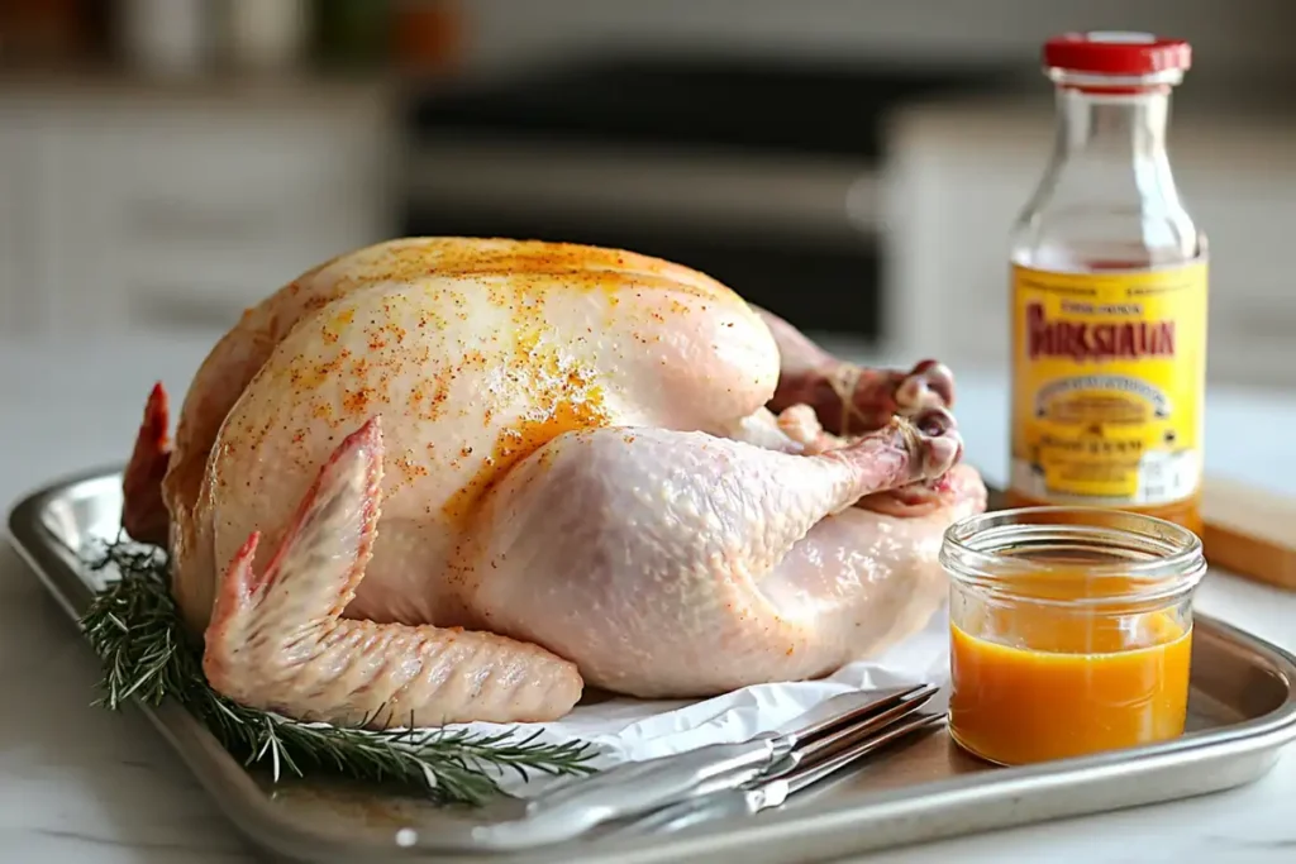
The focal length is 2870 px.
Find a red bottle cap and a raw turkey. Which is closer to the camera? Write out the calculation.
Red bottle cap: at (1116, 53), depth ≈ 127.6 cm
Raw turkey: at (538, 491), depth ≈ 109.1 cm
Compare the depths: 109.1 < 127.6
Closer to the camera: raw turkey
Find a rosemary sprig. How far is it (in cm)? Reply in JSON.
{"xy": [275, 739], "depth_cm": 104.2}
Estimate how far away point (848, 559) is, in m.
1.17
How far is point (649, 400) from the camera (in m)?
1.14
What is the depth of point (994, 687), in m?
1.09
